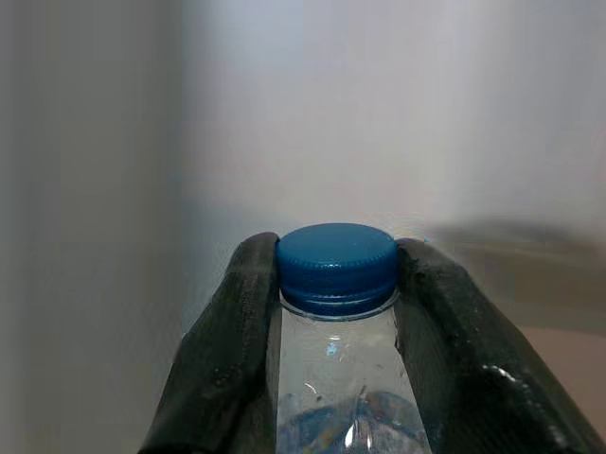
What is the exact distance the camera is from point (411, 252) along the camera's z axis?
84 mm

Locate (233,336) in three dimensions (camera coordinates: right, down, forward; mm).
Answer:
(-11, 19, 62)

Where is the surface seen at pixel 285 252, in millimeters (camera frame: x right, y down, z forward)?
(-4, 7, 87)

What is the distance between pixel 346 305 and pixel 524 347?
34mm

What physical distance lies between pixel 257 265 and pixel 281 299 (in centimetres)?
1.3

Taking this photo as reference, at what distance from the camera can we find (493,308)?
0.220 feet

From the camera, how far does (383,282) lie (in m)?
0.083

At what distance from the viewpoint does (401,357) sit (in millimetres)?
89

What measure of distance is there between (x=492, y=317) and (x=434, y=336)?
0.034 feet

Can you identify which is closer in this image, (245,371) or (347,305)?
(245,371)

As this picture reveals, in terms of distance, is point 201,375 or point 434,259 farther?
point 434,259

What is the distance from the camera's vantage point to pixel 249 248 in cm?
8.6

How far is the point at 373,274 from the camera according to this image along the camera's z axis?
0.269 feet

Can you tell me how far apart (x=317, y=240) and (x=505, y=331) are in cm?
4.5

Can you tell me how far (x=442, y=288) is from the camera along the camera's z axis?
7.0 cm

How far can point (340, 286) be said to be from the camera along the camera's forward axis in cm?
8.1
